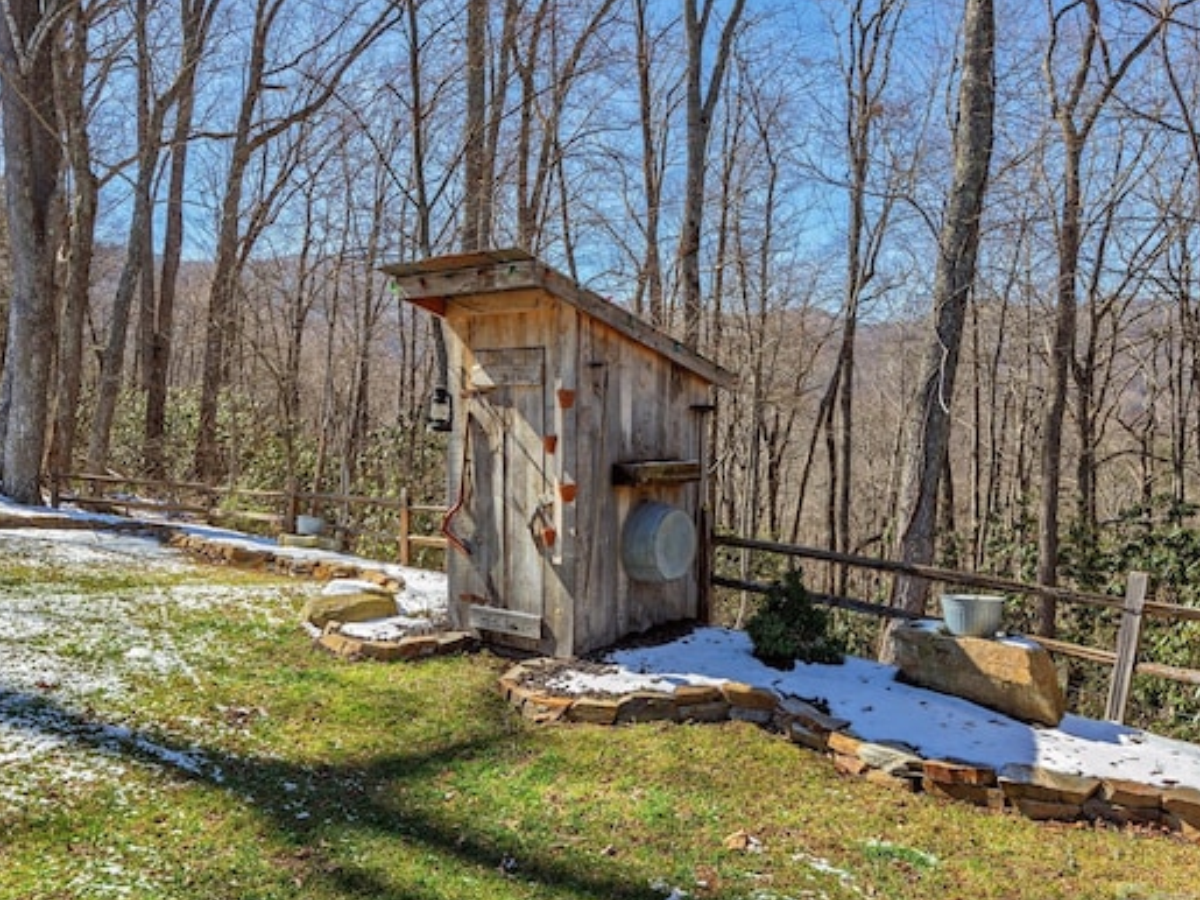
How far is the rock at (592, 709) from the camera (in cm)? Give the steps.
Endpoints: (567, 710), (617, 713)
Actual size ≈ 27.6 cm
Size in pixels = sqrt((617 - 567)^2 + (713 - 710)^2) = 50 px
Focal length ≈ 800 px
Depth = focal length * actual size / size in pixels = 800 * 27.6 / 50 = 441.6 cm
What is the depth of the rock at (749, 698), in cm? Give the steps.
Endpoints: (721, 689), (778, 701)
Actual size ≈ 32.9 cm
Size in pixels = sqrt((778 - 721)^2 + (701 - 689)^2) = 58 px
Depth = focal length * actual size / size in pixels = 800 * 32.9 / 58 = 453.8 cm
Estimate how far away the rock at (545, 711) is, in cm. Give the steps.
Endpoints: (520, 707), (571, 712)
Actual size ≈ 28.4 cm
Size in pixels = sqrt((571 - 520)^2 + (712 - 707)^2) = 51 px
Depth = focal length * actual size / size in pixels = 800 * 28.4 / 51 = 445.5 cm
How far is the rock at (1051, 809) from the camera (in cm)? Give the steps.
Endpoints: (1012, 807), (1082, 814)
Actual size ≈ 31.7 cm
Size in pixels = sqrt((1082 - 1012)^2 + (814 - 807)^2) = 70 px
Depth = focal length * actual size / size in pixels = 800 * 31.7 / 70 = 362.3 cm
